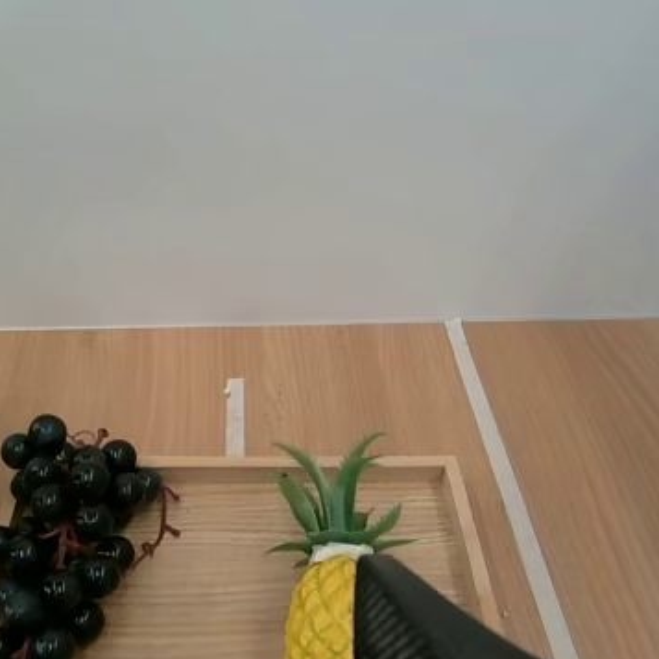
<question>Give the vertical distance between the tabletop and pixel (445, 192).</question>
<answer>107 millimetres</answer>
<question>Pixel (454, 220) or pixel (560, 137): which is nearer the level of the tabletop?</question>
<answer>Pixel (454, 220)</answer>
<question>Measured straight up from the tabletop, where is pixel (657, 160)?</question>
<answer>126 millimetres</answer>
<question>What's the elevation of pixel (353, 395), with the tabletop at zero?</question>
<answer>0 millimetres</answer>
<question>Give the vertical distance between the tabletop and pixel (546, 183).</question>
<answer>112 millimetres</answer>
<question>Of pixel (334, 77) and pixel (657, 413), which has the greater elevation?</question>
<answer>Pixel (334, 77)</answer>
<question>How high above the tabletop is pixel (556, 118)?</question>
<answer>155 millimetres</answer>
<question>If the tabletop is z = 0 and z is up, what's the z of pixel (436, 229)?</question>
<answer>79 millimetres</answer>
